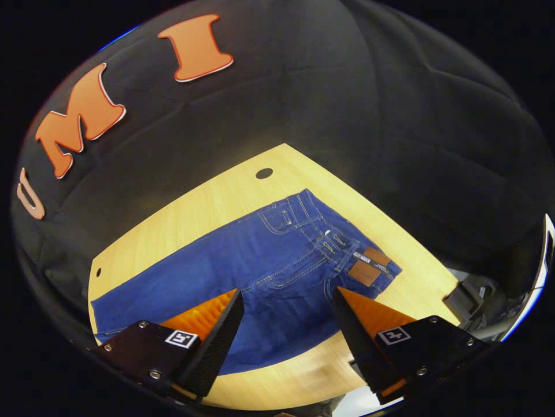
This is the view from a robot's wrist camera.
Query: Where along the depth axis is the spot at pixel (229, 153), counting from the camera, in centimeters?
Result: approx. 59.9 centimeters
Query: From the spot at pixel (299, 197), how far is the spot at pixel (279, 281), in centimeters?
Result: approx. 21.4 centimeters
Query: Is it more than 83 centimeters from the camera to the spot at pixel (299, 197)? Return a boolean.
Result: false
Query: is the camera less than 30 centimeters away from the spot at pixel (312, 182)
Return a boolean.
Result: false
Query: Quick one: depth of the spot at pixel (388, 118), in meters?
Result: approx. 0.504 meters
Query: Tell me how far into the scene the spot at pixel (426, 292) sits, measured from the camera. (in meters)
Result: approx. 0.200 meters
